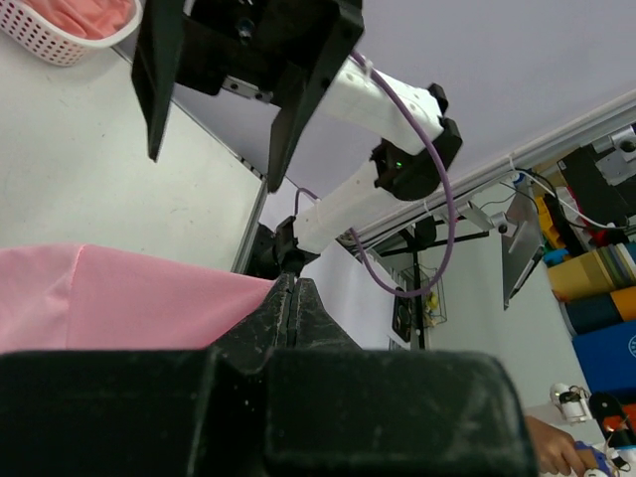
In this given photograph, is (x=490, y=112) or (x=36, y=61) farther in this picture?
(x=490, y=112)

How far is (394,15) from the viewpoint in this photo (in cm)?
66.4

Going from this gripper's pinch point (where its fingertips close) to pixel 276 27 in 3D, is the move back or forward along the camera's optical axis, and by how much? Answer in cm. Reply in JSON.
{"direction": "forward", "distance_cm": 10.4}

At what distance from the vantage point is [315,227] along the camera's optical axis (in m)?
0.634

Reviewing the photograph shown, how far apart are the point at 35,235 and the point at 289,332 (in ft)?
1.742

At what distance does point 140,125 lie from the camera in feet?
2.282

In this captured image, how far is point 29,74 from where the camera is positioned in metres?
0.574

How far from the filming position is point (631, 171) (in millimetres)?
746

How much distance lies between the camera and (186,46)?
0.848ft

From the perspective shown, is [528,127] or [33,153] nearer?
[33,153]

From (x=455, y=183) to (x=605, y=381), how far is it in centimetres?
169.4

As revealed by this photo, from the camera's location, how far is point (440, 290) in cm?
284.1

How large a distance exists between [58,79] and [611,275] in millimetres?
2644

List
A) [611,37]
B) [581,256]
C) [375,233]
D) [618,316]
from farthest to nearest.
[581,256] > [618,316] > [375,233] > [611,37]

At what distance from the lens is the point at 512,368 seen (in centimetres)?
217.4

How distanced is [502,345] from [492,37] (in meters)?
2.048

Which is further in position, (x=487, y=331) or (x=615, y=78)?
(x=487, y=331)

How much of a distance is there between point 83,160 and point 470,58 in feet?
2.226

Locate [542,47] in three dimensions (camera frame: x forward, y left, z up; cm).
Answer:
(67.5, -40.5, 34.1)

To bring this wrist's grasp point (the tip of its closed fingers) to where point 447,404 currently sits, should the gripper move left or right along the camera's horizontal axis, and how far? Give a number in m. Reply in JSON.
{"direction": "right", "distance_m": 0.016}

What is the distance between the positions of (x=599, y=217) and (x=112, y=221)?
35.52 inches

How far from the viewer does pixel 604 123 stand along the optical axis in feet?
2.396

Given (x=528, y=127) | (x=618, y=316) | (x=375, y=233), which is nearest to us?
(x=528, y=127)

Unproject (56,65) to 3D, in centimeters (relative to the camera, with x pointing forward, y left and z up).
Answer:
(61.3, 40.4, 28.1)

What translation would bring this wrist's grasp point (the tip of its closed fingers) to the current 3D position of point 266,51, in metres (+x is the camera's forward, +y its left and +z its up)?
(0.119, 0.025, 0.149)

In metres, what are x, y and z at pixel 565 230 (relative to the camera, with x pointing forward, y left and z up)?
(2.461, -1.627, 0.078)

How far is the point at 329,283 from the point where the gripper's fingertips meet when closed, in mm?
789
